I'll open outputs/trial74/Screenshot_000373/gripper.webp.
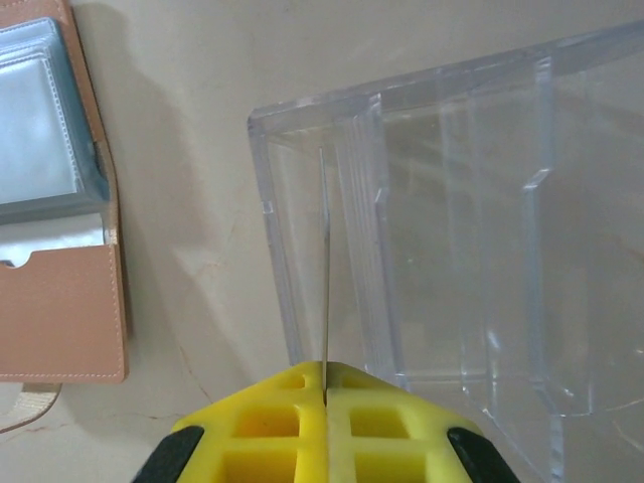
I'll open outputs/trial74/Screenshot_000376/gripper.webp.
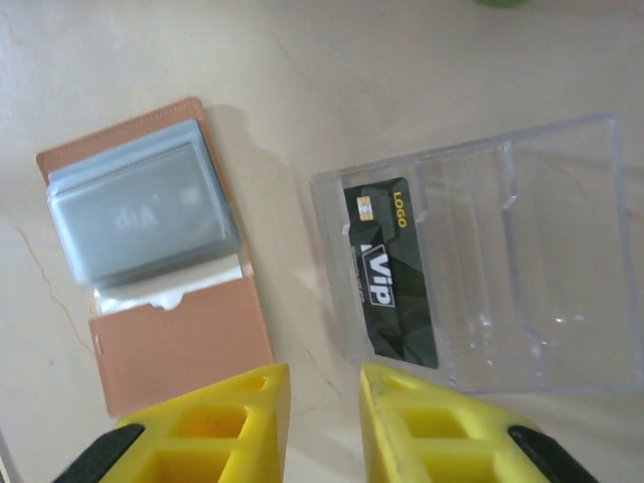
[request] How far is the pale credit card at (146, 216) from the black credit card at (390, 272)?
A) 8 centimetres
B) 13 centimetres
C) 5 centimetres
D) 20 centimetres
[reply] B)
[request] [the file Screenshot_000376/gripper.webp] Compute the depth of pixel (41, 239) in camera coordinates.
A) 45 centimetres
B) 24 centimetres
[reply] B)
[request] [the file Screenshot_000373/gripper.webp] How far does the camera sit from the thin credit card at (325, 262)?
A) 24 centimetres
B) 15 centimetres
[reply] B)
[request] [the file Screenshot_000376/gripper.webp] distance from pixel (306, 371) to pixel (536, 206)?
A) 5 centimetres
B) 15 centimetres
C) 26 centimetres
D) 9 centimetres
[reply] B)
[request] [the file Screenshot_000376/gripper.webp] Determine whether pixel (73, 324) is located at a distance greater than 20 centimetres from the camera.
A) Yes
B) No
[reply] A)
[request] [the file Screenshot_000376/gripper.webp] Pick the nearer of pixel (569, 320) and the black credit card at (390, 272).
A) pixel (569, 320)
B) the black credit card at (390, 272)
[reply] B)
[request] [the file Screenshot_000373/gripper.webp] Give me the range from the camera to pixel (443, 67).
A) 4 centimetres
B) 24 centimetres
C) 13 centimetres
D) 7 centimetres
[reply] C)
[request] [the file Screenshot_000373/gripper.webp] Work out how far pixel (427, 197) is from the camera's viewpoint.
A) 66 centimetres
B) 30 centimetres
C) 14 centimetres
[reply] C)
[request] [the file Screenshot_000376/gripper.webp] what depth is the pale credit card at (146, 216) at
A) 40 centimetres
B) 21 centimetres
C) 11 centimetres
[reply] B)
